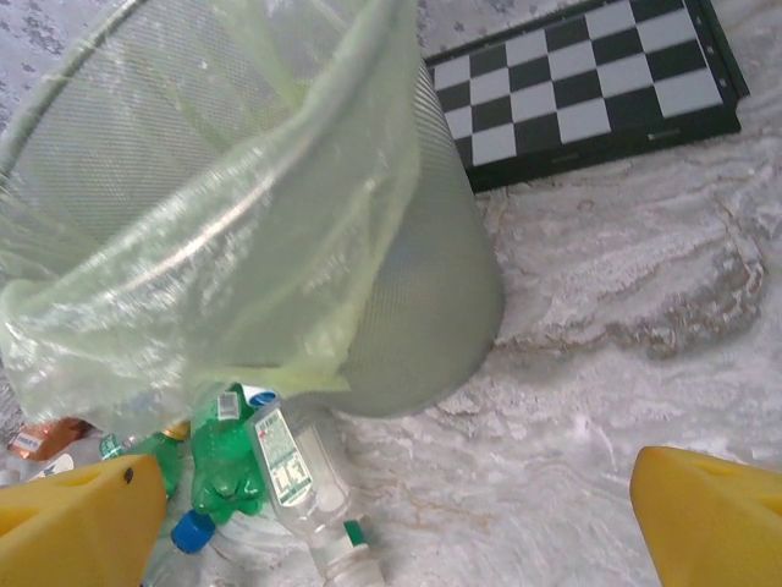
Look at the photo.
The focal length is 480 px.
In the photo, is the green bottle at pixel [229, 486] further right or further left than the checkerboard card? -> left
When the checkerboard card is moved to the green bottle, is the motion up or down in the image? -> down
